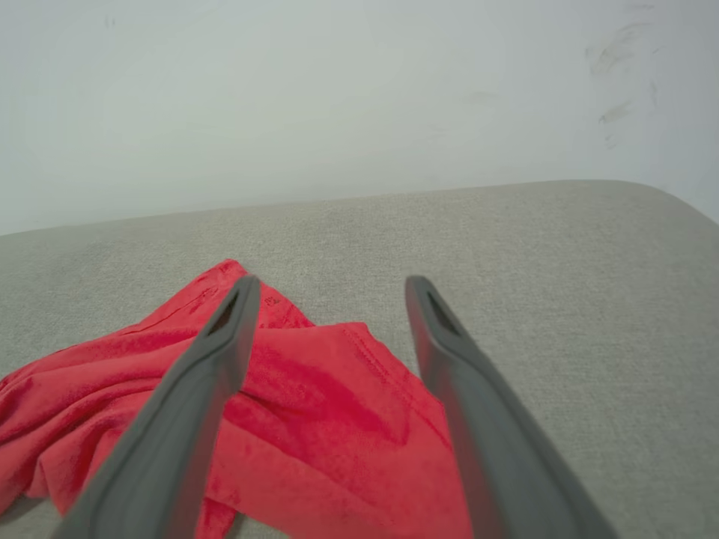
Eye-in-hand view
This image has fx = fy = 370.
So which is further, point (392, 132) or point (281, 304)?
point (392, 132)
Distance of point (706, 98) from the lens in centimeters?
56
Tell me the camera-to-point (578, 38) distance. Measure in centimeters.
52
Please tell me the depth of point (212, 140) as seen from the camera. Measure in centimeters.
62
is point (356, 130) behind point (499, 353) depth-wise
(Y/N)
Y
